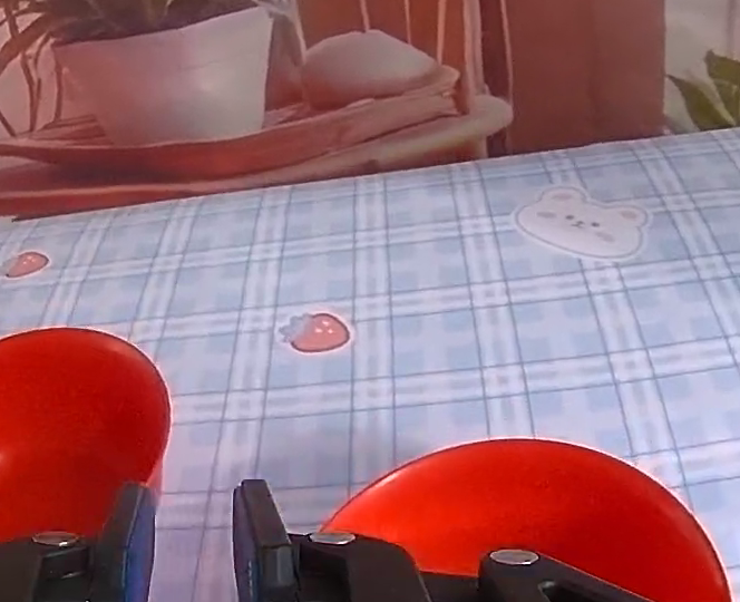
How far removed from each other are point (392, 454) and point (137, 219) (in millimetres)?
227

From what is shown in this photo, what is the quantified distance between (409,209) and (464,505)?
0.684 feet

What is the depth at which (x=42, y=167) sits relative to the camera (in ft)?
1.83

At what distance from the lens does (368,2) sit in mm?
500

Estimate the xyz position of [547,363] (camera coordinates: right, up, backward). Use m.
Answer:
(0.071, -0.024, -0.324)

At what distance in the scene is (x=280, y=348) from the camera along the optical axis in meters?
0.35

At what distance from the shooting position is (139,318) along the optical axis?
0.38 meters

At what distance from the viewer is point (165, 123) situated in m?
0.53

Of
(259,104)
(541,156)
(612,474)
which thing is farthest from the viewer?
(259,104)

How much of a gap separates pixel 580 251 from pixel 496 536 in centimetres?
16.8

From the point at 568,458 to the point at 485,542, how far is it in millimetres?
36

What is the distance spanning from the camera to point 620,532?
225 millimetres

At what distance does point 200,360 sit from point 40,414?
0.08m

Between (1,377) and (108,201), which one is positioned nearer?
(1,377)

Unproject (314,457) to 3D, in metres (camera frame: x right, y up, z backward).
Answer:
(-0.020, -0.058, -0.304)

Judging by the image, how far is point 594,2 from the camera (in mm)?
508

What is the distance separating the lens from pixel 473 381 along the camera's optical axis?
1.062 ft

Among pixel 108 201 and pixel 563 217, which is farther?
pixel 108 201

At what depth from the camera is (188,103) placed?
52.5 cm

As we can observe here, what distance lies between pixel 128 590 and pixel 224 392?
0.25 metres

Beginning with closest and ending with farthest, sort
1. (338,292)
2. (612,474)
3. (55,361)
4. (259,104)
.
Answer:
(612,474), (55,361), (338,292), (259,104)

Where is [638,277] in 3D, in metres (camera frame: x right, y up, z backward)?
(0.119, 0.010, -0.354)

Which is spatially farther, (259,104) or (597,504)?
(259,104)
